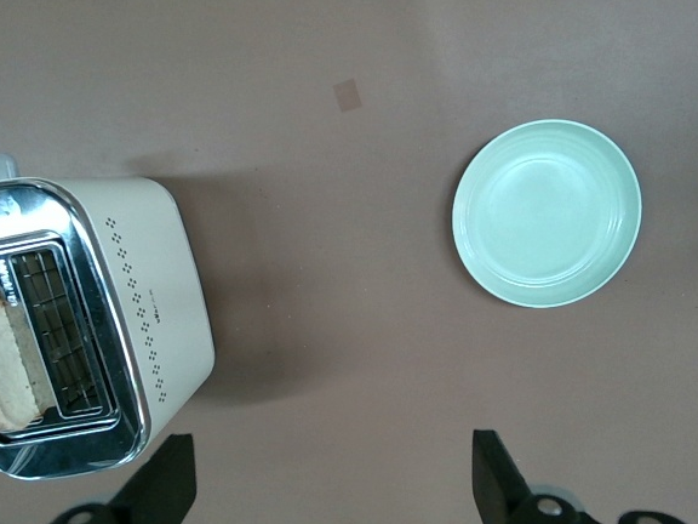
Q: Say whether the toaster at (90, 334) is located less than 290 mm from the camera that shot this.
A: no
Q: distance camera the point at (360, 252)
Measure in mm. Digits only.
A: 533
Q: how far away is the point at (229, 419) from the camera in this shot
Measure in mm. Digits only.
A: 583
